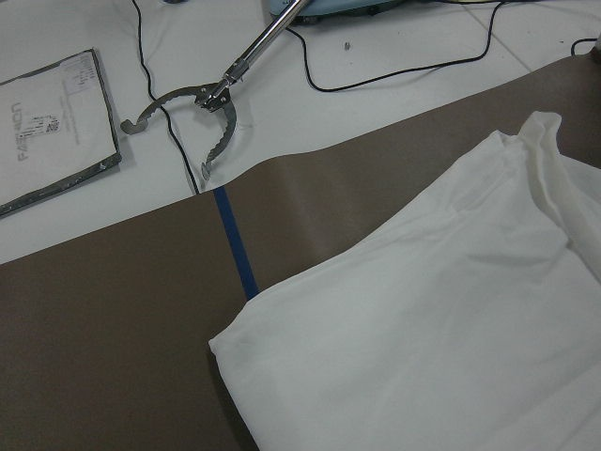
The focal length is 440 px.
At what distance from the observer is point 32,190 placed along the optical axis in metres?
0.54

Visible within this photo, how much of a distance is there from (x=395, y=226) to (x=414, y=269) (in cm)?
3.7

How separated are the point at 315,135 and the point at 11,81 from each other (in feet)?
1.62

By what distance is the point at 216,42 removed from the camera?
25.90 inches

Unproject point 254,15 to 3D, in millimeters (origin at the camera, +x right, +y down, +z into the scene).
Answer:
(-73, -331, 681)

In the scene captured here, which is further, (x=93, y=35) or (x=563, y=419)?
(x=93, y=35)

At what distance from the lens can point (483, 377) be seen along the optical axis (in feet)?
0.89

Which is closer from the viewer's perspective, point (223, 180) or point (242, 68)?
point (223, 180)

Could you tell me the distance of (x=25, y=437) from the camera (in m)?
0.29

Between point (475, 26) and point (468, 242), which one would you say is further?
point (475, 26)

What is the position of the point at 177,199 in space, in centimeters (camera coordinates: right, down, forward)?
(-14.5, -3.3, 51.0)

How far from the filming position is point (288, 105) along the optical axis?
1.865 ft

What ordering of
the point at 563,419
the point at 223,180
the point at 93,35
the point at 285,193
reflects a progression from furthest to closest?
the point at 93,35, the point at 223,180, the point at 285,193, the point at 563,419

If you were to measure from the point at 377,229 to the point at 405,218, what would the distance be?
2.4 cm

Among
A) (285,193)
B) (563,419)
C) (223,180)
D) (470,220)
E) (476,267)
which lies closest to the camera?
(563,419)

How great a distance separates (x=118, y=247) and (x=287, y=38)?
427 mm

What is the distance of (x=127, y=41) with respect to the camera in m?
0.69

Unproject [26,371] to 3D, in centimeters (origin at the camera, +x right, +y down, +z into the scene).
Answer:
(-19.6, 10.2, 31.0)

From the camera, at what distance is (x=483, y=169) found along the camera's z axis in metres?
0.35

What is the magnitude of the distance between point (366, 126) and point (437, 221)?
23.6 cm

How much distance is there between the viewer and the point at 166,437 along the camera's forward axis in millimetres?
276

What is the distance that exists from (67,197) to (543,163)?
20.14 inches

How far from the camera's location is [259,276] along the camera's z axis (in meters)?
0.33
